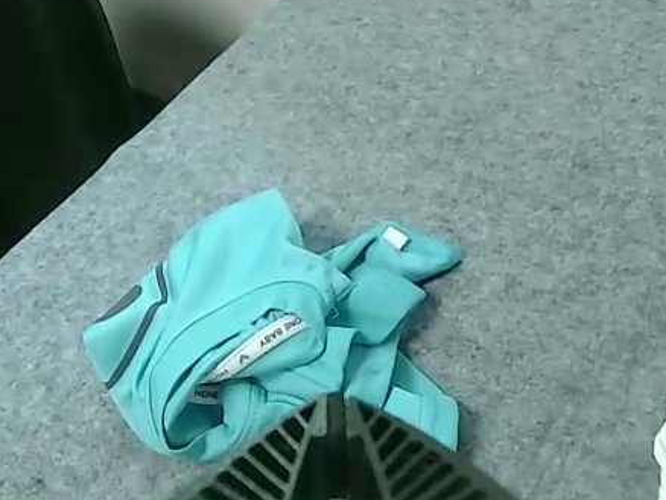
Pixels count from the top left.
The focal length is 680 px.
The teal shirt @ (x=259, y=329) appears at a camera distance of 0.33 m.
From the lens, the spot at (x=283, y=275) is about 0.35 m away.
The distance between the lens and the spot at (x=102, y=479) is 0.36 m.
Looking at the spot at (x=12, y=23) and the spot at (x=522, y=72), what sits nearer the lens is the spot at (x=522, y=72).
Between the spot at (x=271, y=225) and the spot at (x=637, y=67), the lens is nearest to the spot at (x=271, y=225).
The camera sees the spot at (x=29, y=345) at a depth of 0.43 m.
